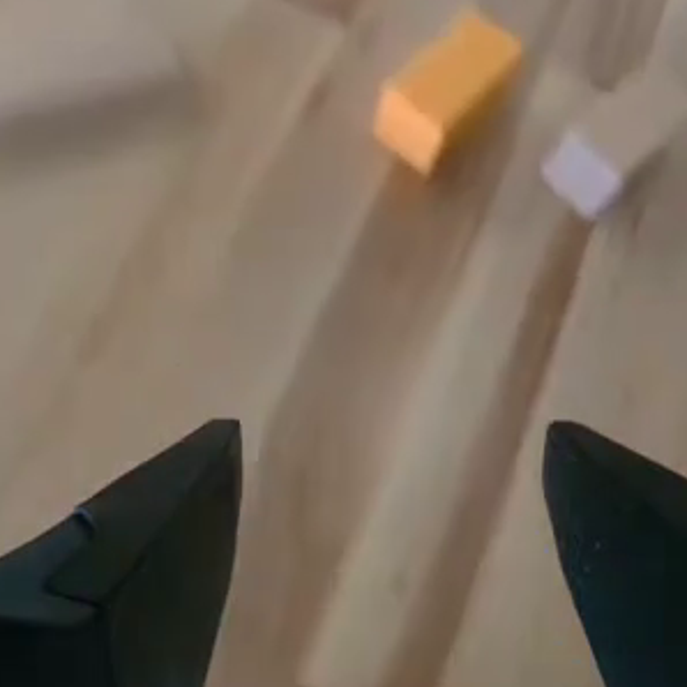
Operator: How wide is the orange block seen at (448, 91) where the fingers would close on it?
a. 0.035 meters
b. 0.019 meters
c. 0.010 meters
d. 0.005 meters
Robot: a. 0.035 meters
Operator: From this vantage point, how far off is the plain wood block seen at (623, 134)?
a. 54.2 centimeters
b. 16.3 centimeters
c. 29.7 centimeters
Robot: c. 29.7 centimeters
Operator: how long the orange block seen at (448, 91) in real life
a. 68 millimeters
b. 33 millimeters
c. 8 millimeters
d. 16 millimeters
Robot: a. 68 millimeters
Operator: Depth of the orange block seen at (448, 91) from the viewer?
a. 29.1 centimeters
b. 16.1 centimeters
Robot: a. 29.1 centimeters
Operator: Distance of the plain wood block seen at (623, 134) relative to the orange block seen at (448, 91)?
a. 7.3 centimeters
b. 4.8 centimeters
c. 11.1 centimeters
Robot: a. 7.3 centimeters
